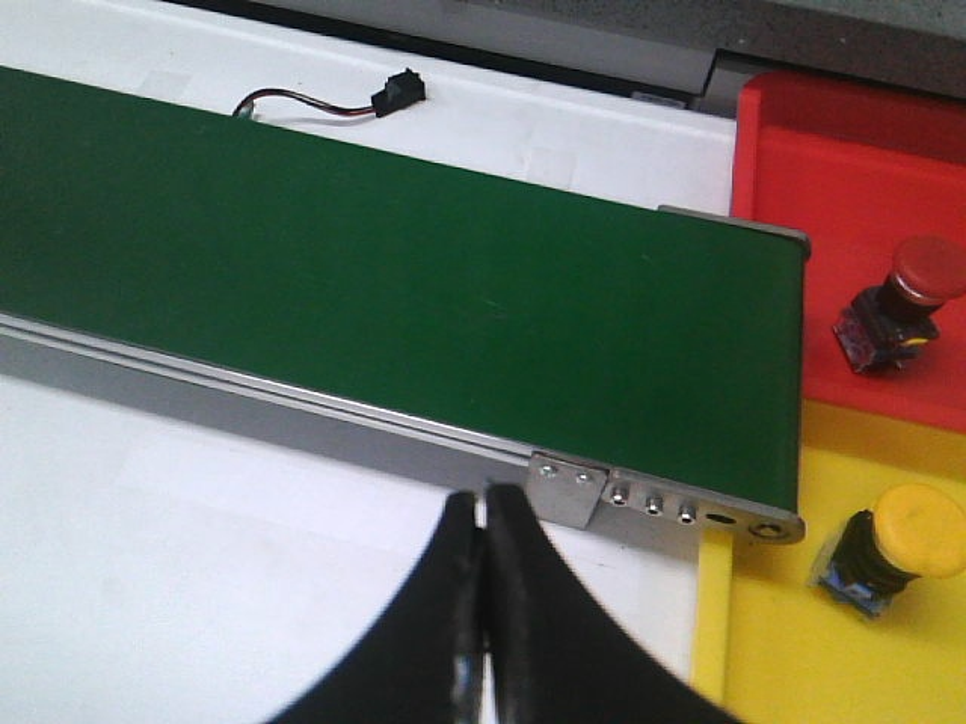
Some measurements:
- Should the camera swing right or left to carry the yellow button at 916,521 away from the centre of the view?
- Left
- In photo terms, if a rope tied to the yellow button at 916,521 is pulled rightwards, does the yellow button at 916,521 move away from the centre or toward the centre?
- Away from the centre
